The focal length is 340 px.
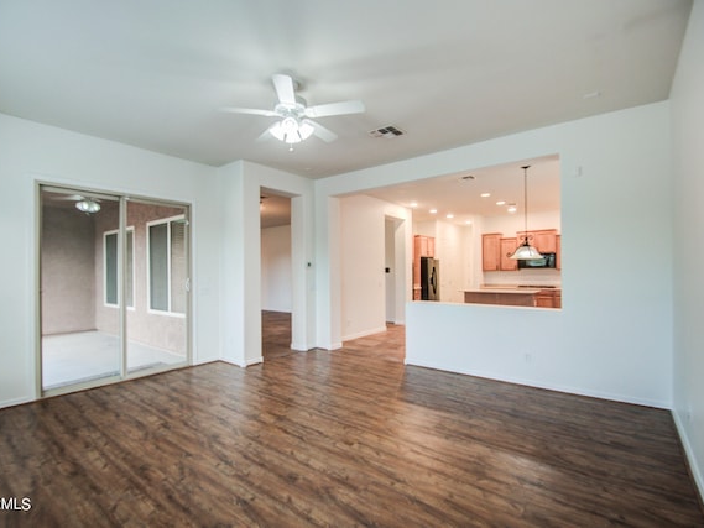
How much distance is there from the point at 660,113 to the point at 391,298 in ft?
20.8

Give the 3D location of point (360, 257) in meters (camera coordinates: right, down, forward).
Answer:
(0.16, -0.13, 7.12)

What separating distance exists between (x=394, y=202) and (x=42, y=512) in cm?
707

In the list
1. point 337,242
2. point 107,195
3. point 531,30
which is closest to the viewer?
point 531,30

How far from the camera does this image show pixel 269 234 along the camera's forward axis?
40.0 ft

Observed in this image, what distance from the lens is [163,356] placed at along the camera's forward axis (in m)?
4.73

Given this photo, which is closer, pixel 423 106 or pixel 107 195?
pixel 423 106

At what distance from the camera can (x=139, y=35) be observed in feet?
7.47

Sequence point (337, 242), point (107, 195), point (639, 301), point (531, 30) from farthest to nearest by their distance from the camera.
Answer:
point (337, 242), point (107, 195), point (639, 301), point (531, 30)

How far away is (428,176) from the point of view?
4817 mm

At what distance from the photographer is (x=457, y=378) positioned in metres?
4.43

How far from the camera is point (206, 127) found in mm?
3779

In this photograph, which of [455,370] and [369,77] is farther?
[455,370]

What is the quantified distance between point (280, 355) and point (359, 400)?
2.28 meters

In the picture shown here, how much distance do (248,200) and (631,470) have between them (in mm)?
4920

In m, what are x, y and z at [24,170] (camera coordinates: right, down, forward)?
(-3.49, -1.00, 3.48)

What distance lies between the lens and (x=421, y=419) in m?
3.17

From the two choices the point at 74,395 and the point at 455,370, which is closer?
the point at 74,395

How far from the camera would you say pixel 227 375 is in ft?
14.7

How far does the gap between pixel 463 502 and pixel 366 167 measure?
178 inches

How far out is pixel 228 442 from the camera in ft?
8.89

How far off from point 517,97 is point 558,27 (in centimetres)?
93

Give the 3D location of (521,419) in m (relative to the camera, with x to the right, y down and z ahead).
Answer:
(1.54, 1.43, 3.20)
